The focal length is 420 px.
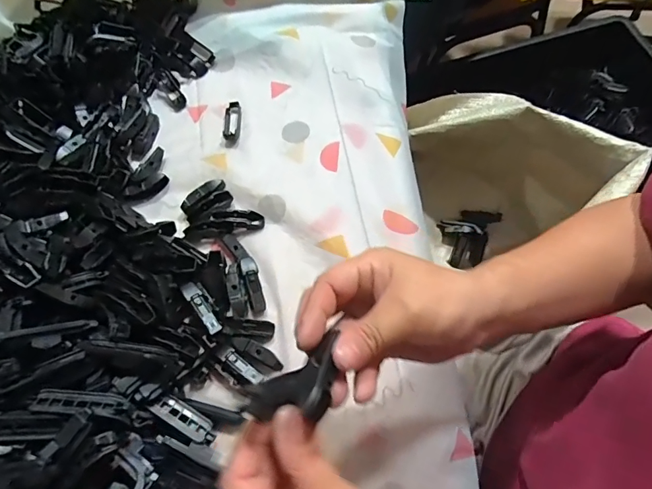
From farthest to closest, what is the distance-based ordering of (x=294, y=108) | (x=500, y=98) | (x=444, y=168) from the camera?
(x=444, y=168) → (x=500, y=98) → (x=294, y=108)

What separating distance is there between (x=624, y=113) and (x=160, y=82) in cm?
86.8

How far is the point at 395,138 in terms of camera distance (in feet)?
1.528

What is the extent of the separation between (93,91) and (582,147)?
1.980 ft

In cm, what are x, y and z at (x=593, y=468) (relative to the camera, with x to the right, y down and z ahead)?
(15.9, 13.3, 25.0)

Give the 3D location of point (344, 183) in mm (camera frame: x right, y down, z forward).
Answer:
(20, -65, 449)

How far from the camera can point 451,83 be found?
91.2 cm

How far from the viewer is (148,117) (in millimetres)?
490

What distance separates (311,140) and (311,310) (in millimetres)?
296

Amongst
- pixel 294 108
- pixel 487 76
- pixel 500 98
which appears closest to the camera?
pixel 294 108

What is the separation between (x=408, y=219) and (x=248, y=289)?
0.563ft

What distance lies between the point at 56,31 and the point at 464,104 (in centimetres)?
54.1

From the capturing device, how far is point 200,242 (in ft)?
1.435

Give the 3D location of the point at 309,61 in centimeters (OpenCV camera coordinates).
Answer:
(-2.0, -22.2, 50.9)

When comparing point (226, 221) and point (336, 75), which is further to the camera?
point (336, 75)

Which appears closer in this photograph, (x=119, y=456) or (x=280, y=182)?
(x=119, y=456)

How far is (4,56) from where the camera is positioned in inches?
18.89

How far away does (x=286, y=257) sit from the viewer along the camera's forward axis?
1.396ft

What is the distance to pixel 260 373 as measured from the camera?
14.53 inches

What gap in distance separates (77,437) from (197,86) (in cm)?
39.9

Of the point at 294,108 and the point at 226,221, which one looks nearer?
the point at 226,221

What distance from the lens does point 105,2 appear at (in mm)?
539

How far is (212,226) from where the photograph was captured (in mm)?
435
